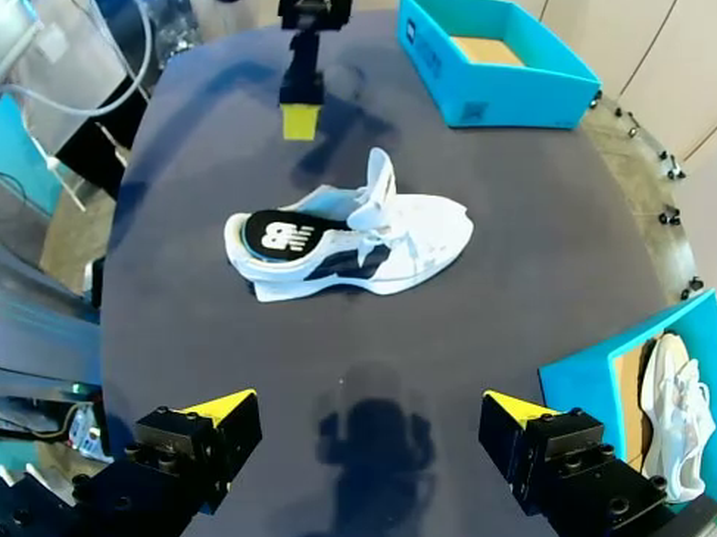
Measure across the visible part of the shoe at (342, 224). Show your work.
Physical size: about 14.0 cm
Edge pixels: (323, 185), (375, 293)
Size in pixels = sqrt((375 - 323)^2 + (293 - 185)^2) = 120 px
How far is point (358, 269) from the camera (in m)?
0.342
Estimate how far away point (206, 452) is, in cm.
6.3
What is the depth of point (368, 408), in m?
0.343
